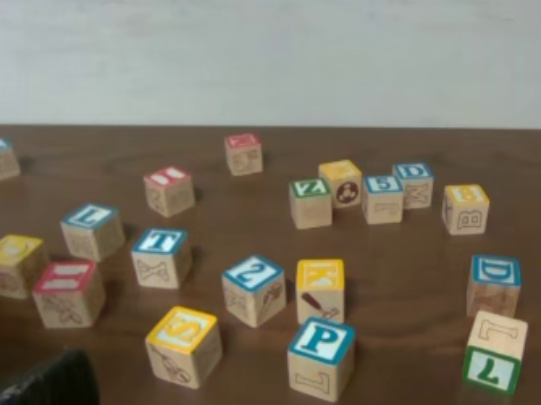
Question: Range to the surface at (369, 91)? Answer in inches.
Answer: That's 23.6 in.

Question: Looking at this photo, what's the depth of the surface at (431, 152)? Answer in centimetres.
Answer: Estimated at 55.6 cm.

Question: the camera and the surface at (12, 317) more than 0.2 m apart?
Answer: Yes

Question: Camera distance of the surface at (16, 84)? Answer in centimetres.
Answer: Maybe 64.5 cm.

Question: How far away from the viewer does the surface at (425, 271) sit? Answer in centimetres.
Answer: It's about 38.2 cm away.

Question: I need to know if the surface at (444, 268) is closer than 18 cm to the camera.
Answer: No

